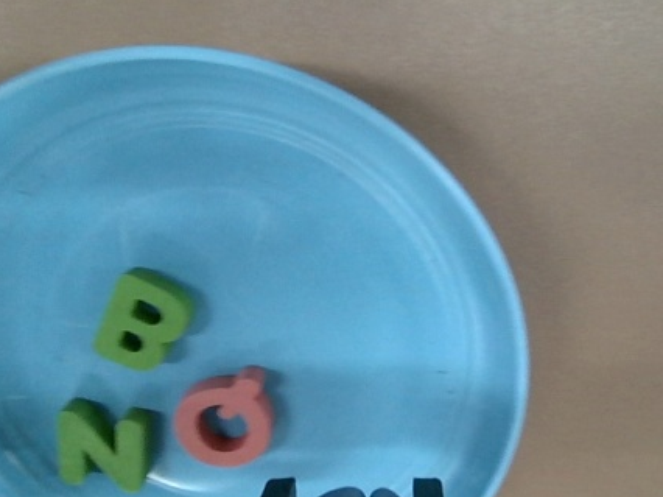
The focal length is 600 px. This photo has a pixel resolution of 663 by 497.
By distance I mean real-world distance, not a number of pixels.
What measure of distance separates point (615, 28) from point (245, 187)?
118mm

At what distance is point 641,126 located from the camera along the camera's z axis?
177 millimetres

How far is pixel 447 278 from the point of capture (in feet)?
0.605

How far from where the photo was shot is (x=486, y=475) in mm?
188

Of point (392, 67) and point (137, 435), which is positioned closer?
point (392, 67)

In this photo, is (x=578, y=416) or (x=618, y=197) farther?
(x=578, y=416)

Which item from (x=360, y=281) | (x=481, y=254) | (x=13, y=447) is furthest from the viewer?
(x=13, y=447)

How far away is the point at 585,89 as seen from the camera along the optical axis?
0.176 meters

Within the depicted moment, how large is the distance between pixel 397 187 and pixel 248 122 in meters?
0.046

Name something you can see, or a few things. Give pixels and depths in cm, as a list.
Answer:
- blue plate (405, 228): 18.3 cm

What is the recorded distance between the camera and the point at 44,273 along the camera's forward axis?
0.200m

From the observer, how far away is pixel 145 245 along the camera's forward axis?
196 millimetres

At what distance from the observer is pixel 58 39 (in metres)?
0.185

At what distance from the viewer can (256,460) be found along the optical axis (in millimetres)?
214

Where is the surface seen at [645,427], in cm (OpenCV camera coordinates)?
(11.4, 6.5, 20.4)

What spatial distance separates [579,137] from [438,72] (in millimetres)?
48

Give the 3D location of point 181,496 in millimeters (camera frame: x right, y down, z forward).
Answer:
(-55, 91, 221)
